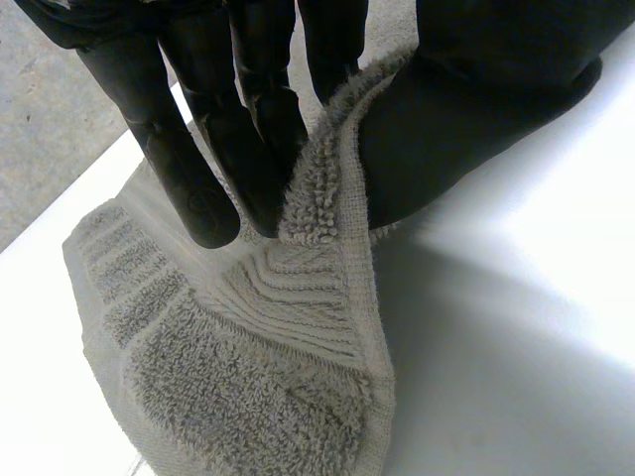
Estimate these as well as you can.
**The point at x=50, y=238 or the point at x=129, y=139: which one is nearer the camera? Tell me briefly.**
The point at x=50, y=238 is nearer the lens.

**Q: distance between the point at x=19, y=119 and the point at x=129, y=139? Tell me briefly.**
Roughly 0.145 m.

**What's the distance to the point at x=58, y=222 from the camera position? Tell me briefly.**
0.516 m from the camera.

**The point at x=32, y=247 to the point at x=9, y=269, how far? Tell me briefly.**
Approximately 0.038 m.

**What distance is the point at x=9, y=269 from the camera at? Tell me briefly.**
It's 0.499 m away.

